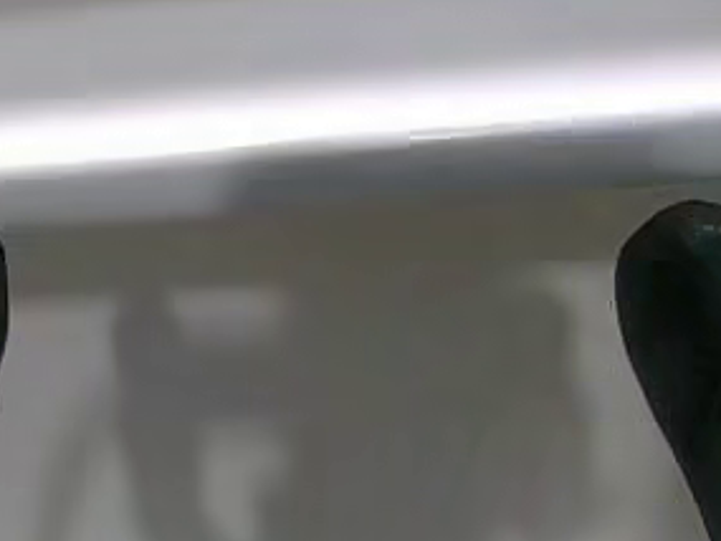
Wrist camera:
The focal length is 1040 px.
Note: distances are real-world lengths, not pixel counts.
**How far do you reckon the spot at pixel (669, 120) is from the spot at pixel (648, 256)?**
22 mm

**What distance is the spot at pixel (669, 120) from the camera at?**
113 mm

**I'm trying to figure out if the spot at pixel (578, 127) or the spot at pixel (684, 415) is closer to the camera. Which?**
The spot at pixel (684, 415)

